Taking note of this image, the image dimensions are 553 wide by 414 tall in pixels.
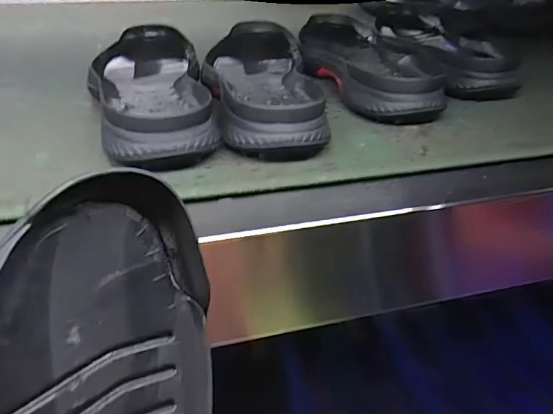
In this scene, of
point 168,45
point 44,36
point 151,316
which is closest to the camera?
point 151,316

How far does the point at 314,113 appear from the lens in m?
0.358

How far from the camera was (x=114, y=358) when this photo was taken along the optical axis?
0.685 ft

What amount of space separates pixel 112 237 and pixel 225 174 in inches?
5.91

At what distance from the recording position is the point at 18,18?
0.732 meters

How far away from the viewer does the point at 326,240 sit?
74.2 centimetres

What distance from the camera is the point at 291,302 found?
756 mm

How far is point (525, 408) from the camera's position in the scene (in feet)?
2.531

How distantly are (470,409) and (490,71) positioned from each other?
1.687 feet

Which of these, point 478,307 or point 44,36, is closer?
point 44,36

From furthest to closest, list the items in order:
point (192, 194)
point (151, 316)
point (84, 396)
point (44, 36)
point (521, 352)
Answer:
point (521, 352) → point (44, 36) → point (192, 194) → point (151, 316) → point (84, 396)

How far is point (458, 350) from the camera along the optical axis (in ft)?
2.833

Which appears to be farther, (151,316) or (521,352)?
(521,352)

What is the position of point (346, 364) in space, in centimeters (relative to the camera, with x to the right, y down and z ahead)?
(12.3, 27.5, 81.8)

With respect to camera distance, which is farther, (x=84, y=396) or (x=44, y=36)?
(x=44, y=36)

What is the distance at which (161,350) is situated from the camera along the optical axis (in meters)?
0.224

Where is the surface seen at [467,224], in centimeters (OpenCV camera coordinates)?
(35.2, 3.2, 86.6)

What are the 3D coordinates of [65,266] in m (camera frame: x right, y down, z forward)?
(-0.090, 0.025, 0.200)

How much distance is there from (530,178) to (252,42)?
0.360m

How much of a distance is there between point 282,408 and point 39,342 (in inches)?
21.82

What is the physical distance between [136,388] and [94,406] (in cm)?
1.9

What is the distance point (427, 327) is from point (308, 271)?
1.028 ft

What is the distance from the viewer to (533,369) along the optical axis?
2.578 ft
